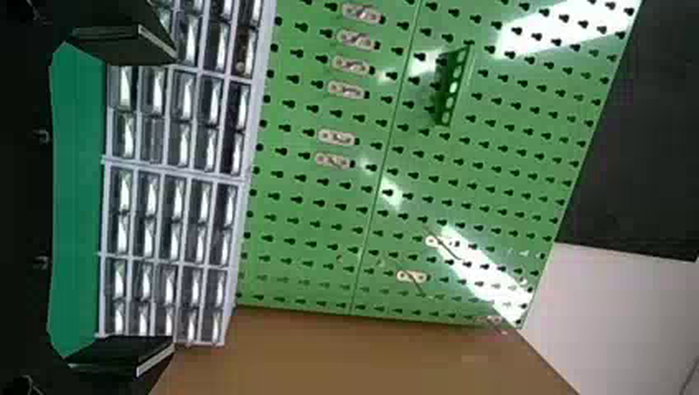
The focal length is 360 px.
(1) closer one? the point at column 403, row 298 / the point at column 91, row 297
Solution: point at column 91, row 297
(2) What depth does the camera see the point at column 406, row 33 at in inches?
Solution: 30.0
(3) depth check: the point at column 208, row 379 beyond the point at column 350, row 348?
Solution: nope
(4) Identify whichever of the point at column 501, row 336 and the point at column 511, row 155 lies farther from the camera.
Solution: point at column 501, row 336
